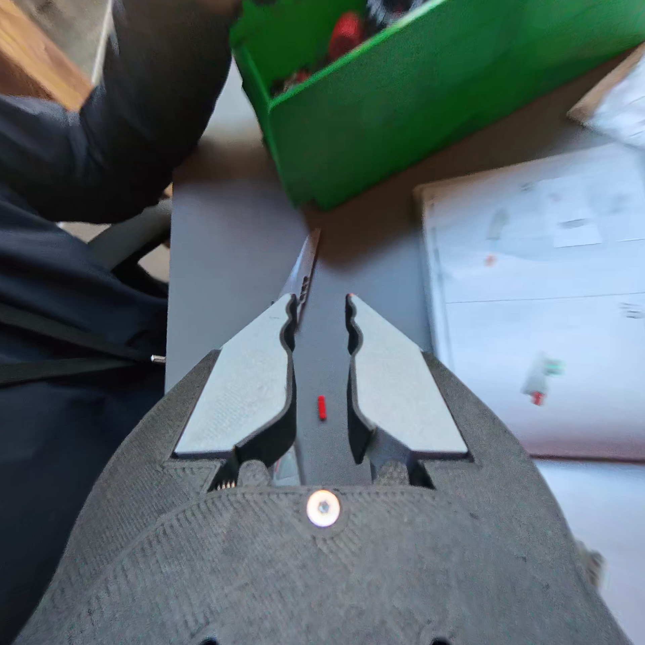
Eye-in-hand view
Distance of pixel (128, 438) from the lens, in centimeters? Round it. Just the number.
7
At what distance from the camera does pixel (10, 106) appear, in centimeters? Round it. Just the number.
25
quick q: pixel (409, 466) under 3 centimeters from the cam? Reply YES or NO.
NO
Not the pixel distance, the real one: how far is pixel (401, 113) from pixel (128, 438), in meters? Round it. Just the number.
0.22
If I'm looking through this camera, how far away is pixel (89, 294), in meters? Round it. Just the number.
0.27
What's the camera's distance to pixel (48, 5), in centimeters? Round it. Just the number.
263
